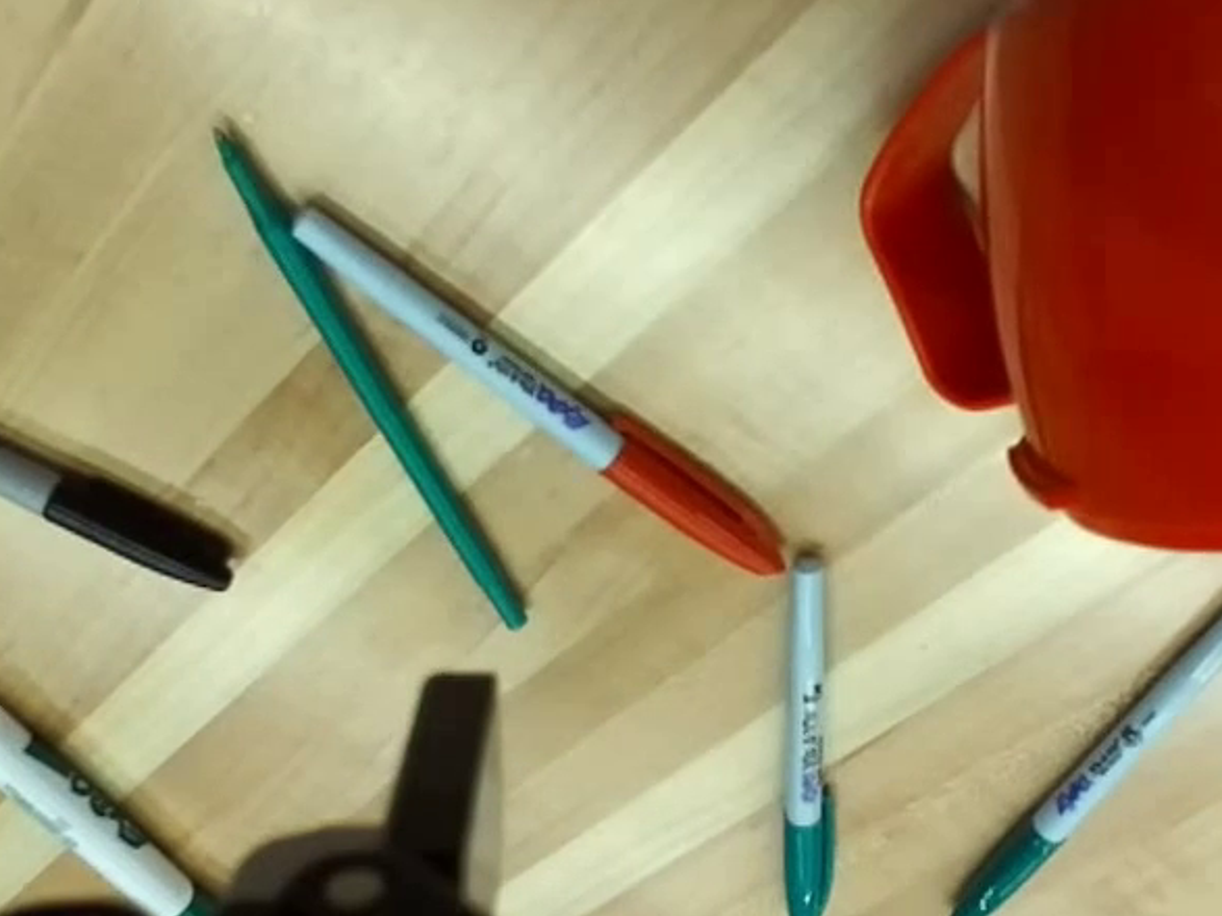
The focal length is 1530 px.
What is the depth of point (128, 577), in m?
0.425
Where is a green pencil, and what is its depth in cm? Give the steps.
Position in the image: (384, 406)
Opposite edges: (217, 133), (518, 627)
Apparent size = √((518 − 217)² + (627 − 133)²) = 578 px
Physical size ≈ 14.6 cm
Distance = focal length × physical size / apparent size = 1530 × 14.6 / 578 = 38.6 cm
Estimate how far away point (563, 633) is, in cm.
41.7
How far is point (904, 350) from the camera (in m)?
0.348
